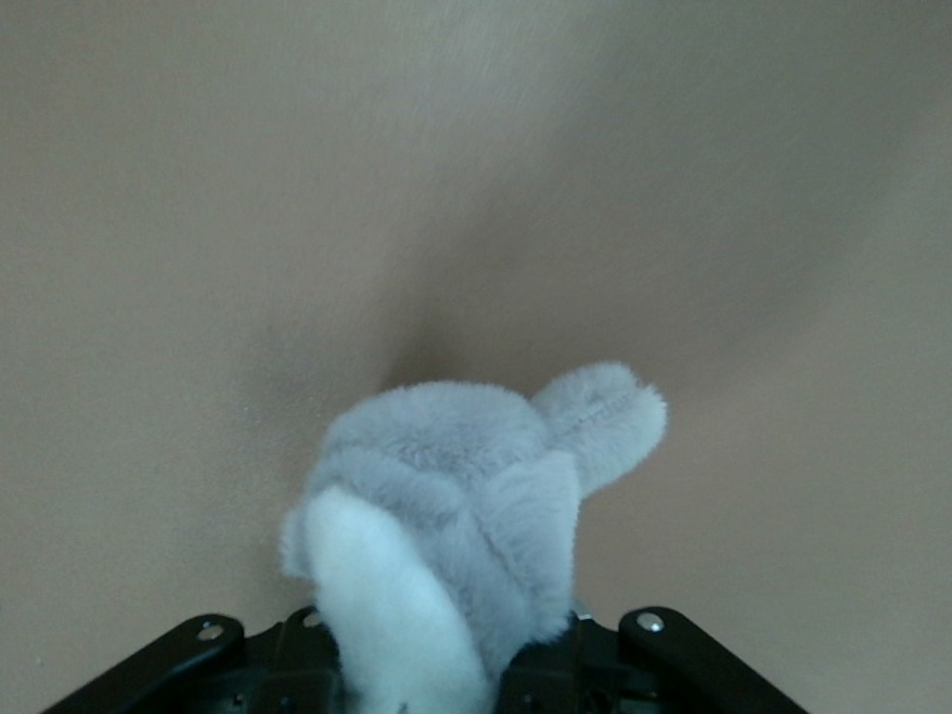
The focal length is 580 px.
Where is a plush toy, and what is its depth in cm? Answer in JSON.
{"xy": [432, 527], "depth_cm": 11.0}
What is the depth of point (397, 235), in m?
0.17
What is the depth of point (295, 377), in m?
0.18
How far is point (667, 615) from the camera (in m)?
0.11
